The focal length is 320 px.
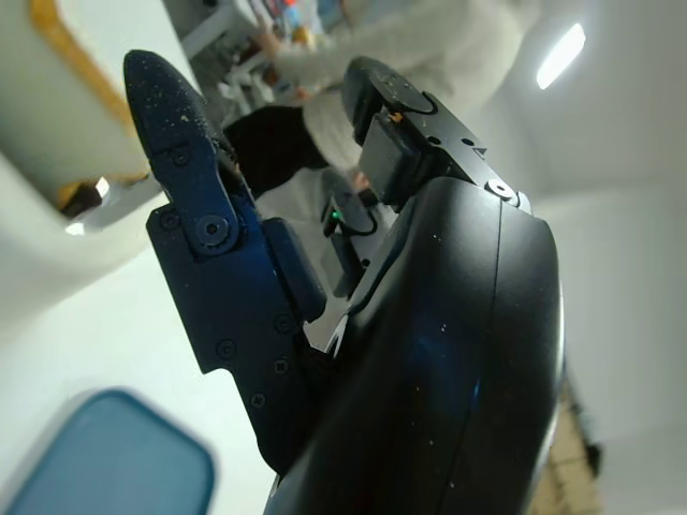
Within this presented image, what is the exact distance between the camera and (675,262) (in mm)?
2470

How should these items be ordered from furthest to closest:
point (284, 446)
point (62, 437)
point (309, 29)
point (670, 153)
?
point (670, 153)
point (309, 29)
point (62, 437)
point (284, 446)

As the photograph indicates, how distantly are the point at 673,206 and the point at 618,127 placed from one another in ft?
2.425

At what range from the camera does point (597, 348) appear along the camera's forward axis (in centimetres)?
282.6

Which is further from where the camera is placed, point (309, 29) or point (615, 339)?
point (615, 339)

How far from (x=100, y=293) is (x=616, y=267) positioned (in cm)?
361.8

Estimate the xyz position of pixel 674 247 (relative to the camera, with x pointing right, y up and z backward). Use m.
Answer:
(2.704, 0.036, -2.468)

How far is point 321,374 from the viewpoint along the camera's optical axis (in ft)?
0.226

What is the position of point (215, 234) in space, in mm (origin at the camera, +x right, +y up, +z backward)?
(-25, 4, -69)

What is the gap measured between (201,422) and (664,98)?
3247 millimetres

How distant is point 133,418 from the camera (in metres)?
0.273

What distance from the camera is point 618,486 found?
2621mm

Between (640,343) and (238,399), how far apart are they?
11.652 ft

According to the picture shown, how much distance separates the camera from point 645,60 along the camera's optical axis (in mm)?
2121

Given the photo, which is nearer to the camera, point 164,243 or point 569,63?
point 164,243

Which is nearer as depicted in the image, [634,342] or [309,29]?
[309,29]

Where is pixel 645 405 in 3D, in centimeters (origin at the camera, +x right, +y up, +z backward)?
(259.9, -127.1, -258.4)

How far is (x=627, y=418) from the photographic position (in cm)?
265.2

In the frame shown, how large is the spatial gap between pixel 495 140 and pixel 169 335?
415.4 centimetres

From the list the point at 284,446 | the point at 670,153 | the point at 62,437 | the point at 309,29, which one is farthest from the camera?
the point at 670,153

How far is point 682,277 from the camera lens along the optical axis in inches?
96.48

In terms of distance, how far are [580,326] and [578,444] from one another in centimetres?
101.7

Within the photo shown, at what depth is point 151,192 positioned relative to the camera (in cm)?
18.4
